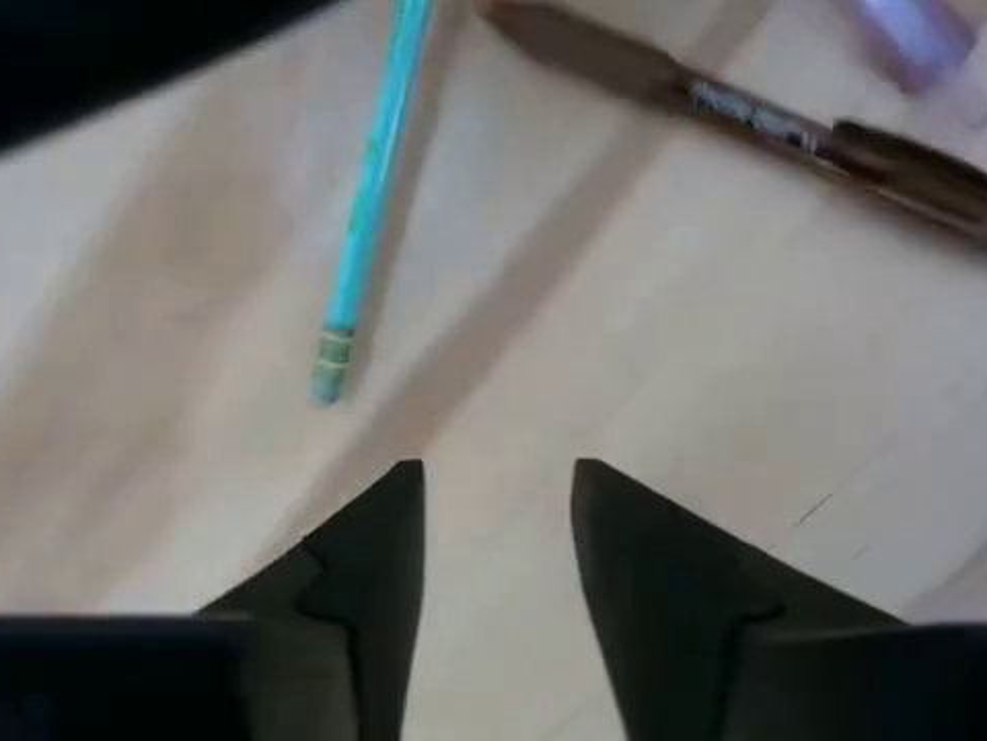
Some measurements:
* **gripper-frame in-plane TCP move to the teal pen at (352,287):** Left by 3.3cm, up by 1.9cm
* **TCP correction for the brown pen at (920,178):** Right by 9.1cm, up by 4.7cm
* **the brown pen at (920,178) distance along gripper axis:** 5.0cm
